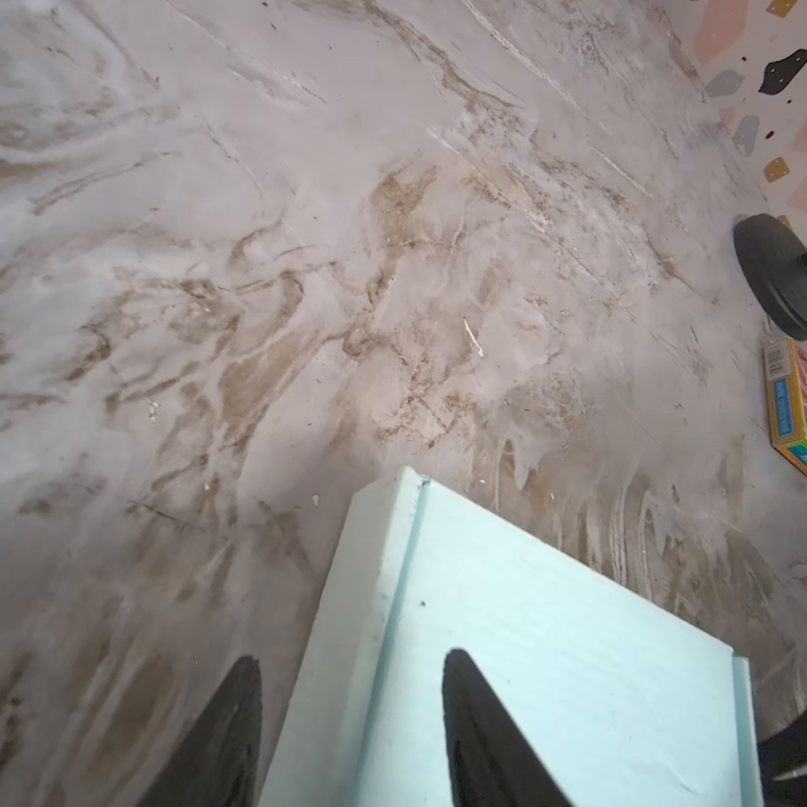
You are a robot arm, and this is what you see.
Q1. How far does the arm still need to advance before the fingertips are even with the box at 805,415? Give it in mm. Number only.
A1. 218

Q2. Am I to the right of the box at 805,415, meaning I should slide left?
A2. no

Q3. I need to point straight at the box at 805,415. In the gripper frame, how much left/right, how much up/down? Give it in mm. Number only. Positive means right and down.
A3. [318, 47]

